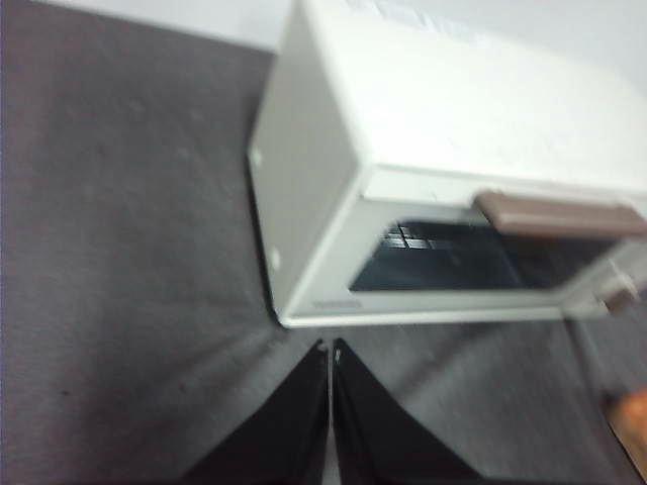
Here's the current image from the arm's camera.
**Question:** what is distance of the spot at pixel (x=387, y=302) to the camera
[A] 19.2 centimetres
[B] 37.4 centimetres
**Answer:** B

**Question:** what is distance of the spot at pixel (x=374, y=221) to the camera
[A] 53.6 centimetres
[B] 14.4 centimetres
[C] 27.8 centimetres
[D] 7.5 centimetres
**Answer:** C

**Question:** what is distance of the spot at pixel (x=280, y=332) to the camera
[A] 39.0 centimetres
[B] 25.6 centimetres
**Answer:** A

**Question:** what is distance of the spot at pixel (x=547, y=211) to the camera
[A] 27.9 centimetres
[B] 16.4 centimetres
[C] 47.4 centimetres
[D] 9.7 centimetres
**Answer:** A

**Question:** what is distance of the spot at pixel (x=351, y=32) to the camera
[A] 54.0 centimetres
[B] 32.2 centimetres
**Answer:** B

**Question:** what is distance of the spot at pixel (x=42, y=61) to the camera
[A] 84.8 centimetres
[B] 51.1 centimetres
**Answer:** B

